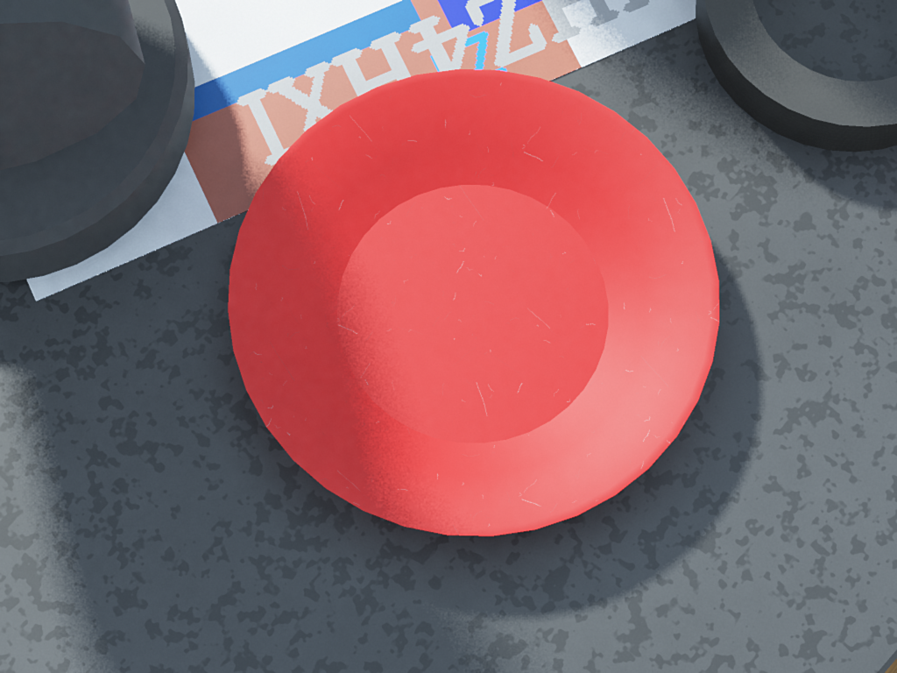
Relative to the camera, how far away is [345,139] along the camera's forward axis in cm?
83.7

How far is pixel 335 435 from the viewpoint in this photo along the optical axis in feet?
2.656

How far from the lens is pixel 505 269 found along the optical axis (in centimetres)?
83.9

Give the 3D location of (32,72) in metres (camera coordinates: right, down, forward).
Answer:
(-0.125, -0.079, 0.709)

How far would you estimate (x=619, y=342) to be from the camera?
829 millimetres

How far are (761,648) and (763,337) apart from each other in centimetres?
11.1

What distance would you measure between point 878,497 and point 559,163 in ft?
0.533

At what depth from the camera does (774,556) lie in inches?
32.02

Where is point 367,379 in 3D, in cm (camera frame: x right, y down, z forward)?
(-2.8, 1.5, 82.6)

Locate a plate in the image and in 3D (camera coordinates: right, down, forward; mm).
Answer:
[473,302], at (9, -12, 835)

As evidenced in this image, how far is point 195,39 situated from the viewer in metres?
0.868

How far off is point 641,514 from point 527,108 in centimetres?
15.0

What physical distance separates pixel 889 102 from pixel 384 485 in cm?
22.5

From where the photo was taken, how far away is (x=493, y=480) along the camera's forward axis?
31.81 inches

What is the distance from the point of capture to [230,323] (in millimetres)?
812
